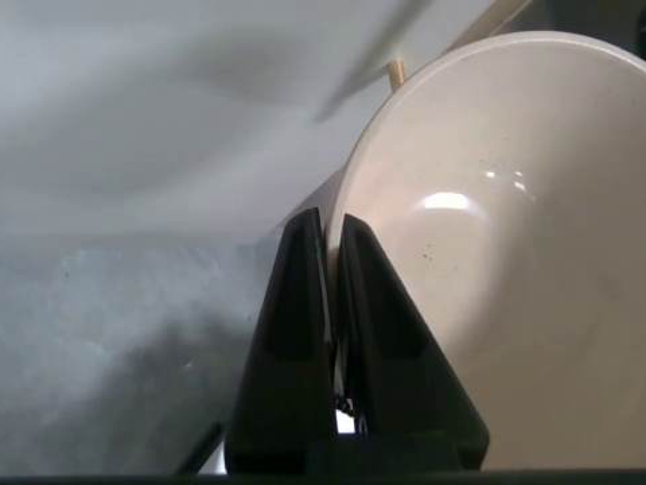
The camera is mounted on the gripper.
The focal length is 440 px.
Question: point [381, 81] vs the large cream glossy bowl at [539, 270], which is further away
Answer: Farther: point [381, 81]

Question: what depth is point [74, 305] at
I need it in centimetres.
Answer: Looks like 67.2 cm.

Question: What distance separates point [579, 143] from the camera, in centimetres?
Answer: 17.1 cm from the camera.

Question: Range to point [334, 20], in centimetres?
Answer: Depth: 21.4 cm.

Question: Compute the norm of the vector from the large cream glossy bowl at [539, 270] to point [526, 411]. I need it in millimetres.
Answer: 56 mm or so.

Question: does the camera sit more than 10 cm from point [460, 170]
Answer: yes

